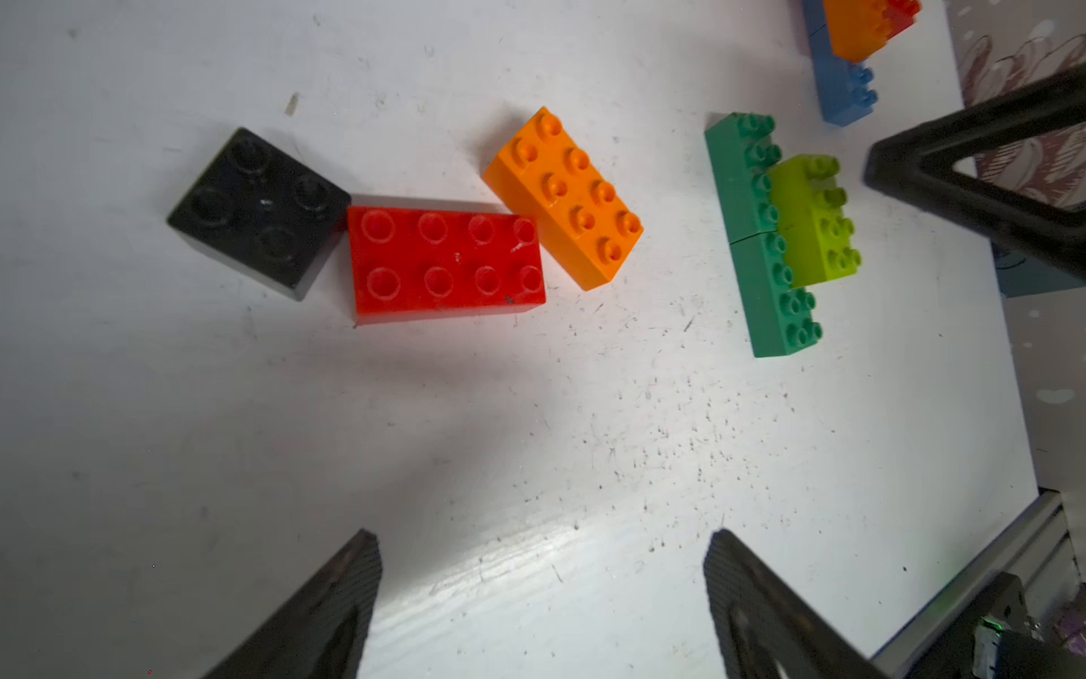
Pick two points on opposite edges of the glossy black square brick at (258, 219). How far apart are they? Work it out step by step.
Real span ≈ 3.2 cm
Edges: (232, 262), (296, 160)
Apparent span = √((296 − 232)² + (262 − 160)²) = 120 px
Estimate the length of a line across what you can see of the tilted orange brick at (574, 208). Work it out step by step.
Real span ≈ 6.1 cm
Edges: (512, 139), (624, 263)
Apparent span = √((624 − 512)² + (263 − 139)²) = 167 px
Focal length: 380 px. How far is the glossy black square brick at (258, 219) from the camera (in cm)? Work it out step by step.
Depth = focal length × real span / apparent span = 380 × 3.2 / 120 = 10.1 cm
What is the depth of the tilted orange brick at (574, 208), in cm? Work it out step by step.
Depth = focal length × real span / apparent span = 380 × 6.1 / 167 = 13.9 cm
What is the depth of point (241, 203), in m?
0.102
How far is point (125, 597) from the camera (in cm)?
9.7
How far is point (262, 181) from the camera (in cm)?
10.5
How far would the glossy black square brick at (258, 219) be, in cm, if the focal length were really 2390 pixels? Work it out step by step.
Depth = focal length × real span / apparent span = 2390 × 3.2 / 120 = 63.7 cm
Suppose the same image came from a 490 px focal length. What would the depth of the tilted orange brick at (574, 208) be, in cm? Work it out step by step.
Depth = focal length × real span / apparent span = 490 × 6.1 / 167 = 17.9 cm
